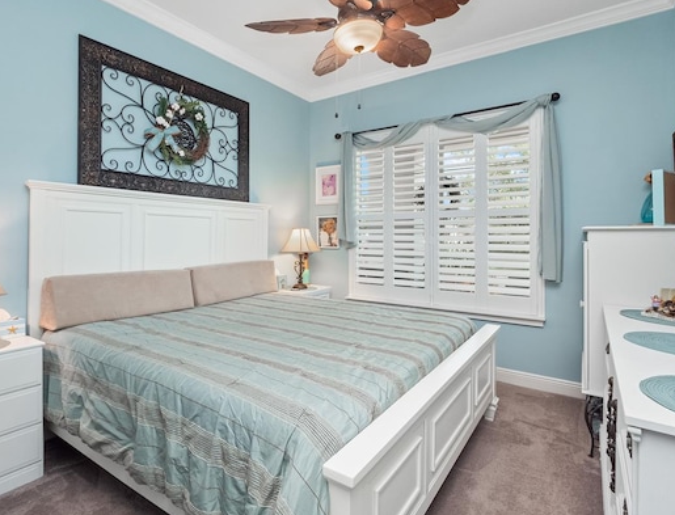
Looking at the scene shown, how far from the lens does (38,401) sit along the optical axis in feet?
6.46

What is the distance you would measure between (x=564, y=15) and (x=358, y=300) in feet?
10.1

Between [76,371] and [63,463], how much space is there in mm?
663

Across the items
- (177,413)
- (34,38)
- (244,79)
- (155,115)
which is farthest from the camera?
(244,79)

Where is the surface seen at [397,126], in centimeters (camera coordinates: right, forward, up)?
(62, 373, 135)

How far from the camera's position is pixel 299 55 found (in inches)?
136

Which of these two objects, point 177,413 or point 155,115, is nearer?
point 177,413

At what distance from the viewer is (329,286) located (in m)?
4.29

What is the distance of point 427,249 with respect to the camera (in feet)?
11.9

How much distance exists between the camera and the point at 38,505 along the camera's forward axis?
70.9 inches

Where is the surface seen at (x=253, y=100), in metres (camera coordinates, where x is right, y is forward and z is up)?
(-0.84, 3.63, 1.59)

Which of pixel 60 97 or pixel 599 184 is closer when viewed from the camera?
pixel 60 97

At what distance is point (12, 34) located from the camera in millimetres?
2081

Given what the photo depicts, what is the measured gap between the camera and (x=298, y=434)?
1.11m

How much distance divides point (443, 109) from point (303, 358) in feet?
9.45

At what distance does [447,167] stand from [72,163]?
2996 millimetres

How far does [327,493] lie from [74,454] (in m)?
1.96

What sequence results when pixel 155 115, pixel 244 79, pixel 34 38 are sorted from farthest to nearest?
pixel 244 79 > pixel 155 115 > pixel 34 38

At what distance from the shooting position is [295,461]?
1.08m

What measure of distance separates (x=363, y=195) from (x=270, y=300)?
5.34 feet

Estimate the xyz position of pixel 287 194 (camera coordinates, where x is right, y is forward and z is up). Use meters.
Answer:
(-0.56, 4.13, 0.72)

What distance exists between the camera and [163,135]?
283cm

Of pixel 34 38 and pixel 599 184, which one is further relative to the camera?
pixel 599 184
